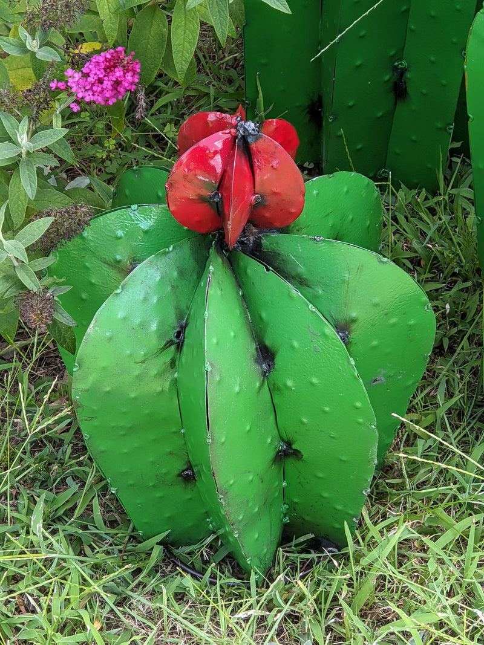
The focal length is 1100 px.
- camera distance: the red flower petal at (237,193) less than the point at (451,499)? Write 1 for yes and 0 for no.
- 1
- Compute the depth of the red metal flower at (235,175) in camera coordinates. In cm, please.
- About 101.1 cm from the camera.
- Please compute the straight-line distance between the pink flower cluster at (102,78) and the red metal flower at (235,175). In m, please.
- I'd say 0.227 m.
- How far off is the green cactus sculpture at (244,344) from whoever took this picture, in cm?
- Around 106.3 cm.
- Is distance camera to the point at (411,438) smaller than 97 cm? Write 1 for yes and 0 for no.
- 0
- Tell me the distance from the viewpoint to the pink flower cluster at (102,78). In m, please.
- Close to 1.145 m.
